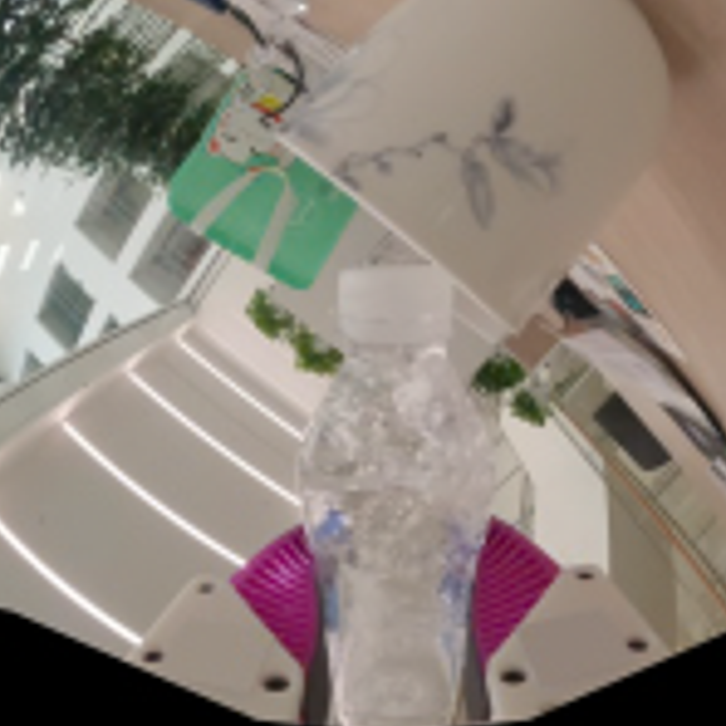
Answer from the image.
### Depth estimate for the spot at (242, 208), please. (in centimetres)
Around 53.9 cm

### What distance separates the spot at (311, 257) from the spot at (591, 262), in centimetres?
Around 39.8 cm

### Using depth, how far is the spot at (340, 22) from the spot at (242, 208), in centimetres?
Around 33.2 cm

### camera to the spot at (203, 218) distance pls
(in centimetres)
Around 53.5 cm

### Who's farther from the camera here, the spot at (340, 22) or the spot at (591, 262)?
The spot at (591, 262)

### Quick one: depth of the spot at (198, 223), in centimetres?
Around 53.7 cm

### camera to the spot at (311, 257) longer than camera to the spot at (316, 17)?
Yes

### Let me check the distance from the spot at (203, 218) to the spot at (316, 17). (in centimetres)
Around 34.0 cm

